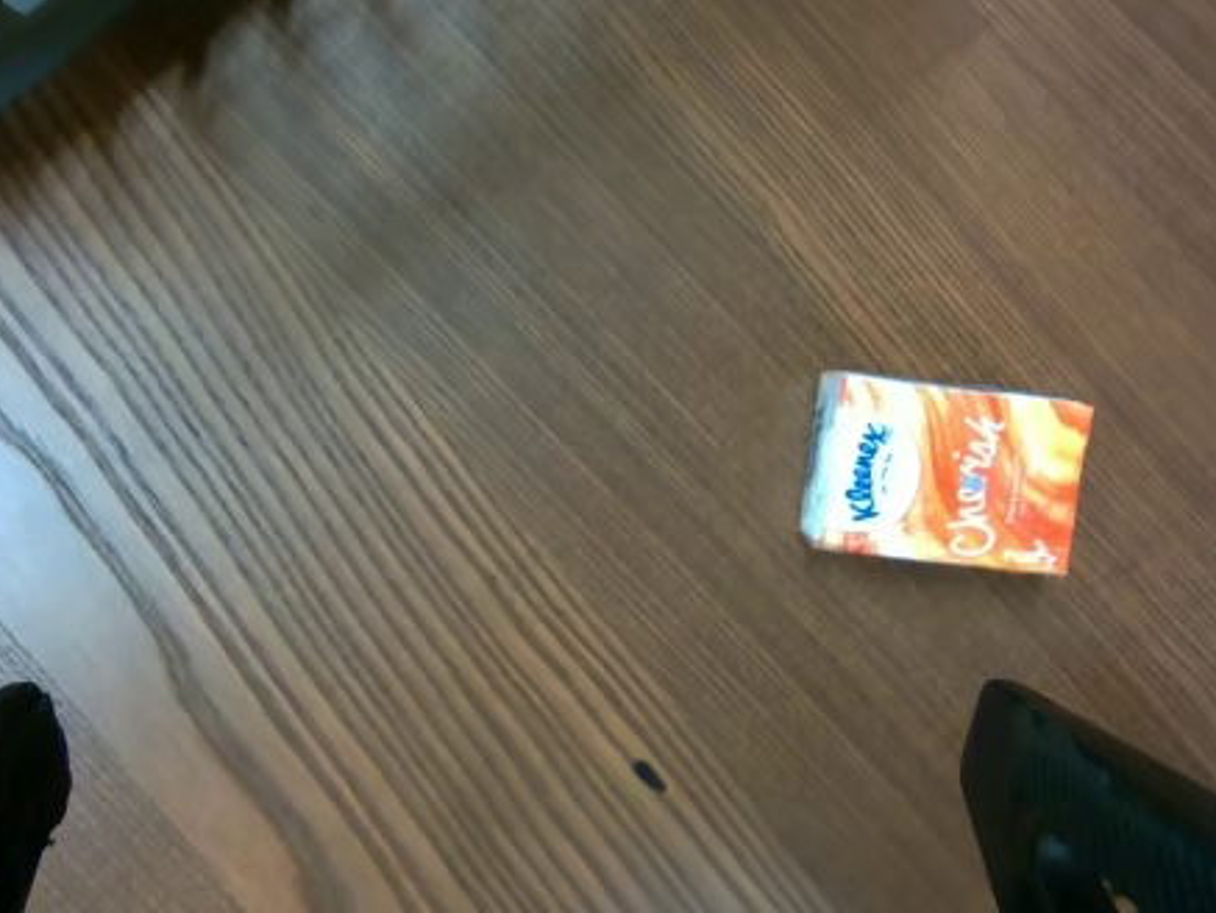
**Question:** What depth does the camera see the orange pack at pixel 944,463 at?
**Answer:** 25.6 centimetres

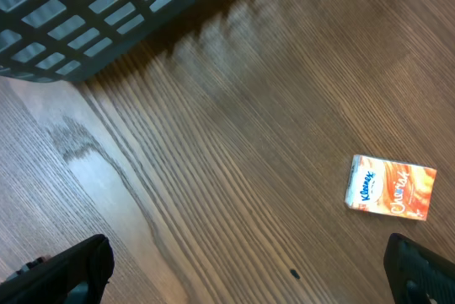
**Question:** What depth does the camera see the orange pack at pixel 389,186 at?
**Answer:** 25.6 centimetres

